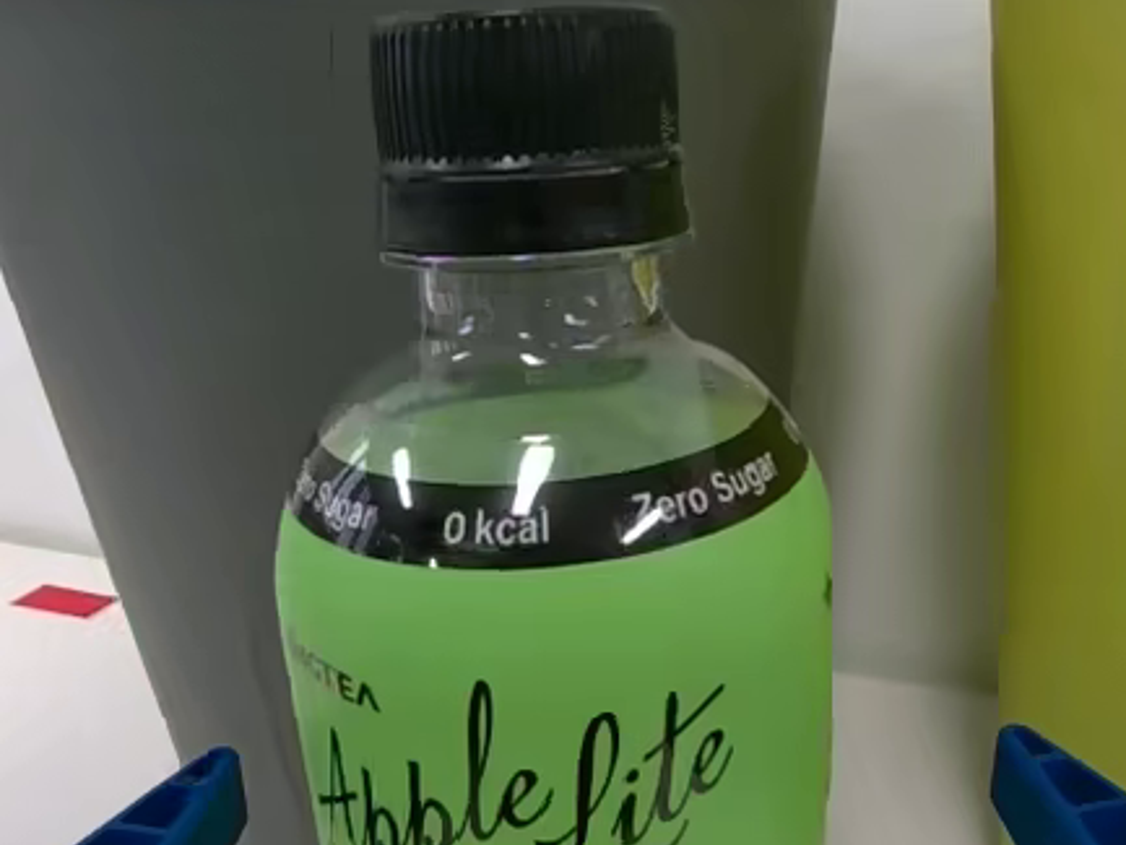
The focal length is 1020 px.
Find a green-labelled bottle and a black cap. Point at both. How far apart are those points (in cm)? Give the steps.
Green-labelled bottle: pixel (557, 633), depth ≈ 8.9 cm
Black cap: pixel (547, 131), depth ≈ 9.0 cm
Gap in the image plane ≈ 4.4 cm
Depth gap = 9.0 - 8.9 = 0.1 cm
Straight-line distance = √(gap in the image plane² + depth gap²) = √(4.4² + 0.1²) = 4.4 cm
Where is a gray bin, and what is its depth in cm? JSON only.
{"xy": [188, 227], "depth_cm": 15.5}
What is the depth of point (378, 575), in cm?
9.3
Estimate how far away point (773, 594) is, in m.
0.097
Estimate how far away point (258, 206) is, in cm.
15.1
